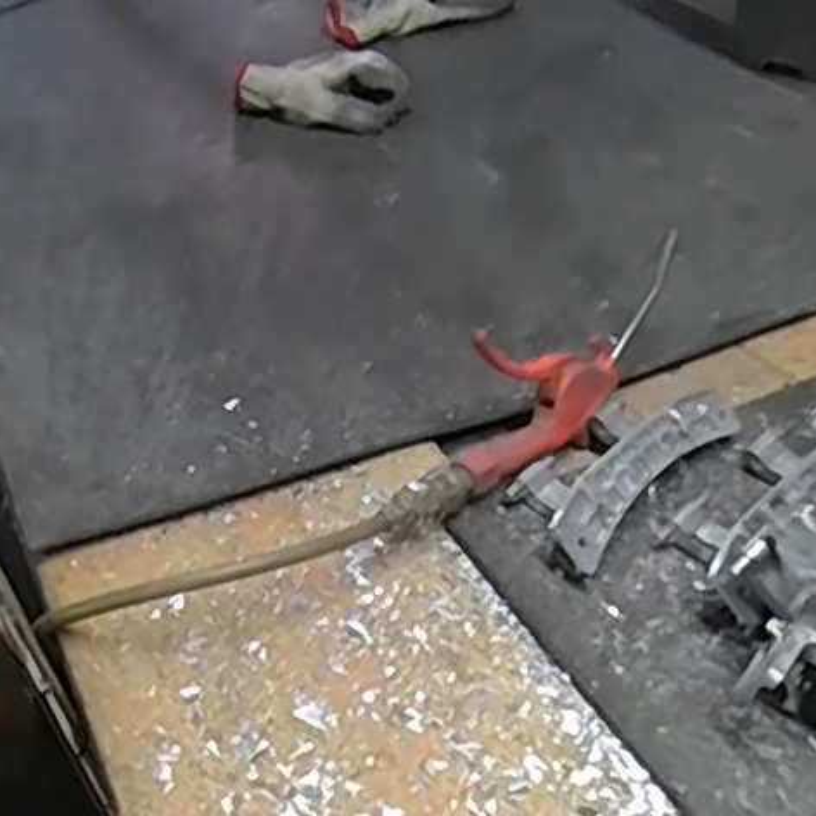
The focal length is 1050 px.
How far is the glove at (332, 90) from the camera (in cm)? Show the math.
Opposite edges: (234, 90), (408, 90)
Physical size ≈ 15.9 cm
Apparent size = 408 - 234 = 174 px
Distance = focal length · physical size / apparent size = 1050 · 15.9 / 174 = 95.9 cm
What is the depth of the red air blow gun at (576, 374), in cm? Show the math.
Opposite edges: (677, 230), (476, 493)
Physical size ≈ 18.5 cm
Apparent size = √((677 - 476)² + (493 - 230)²) = 331 px
Distance = focal length · physical size / apparent size = 1050 · 18.5 / 331 = 58.7 cm
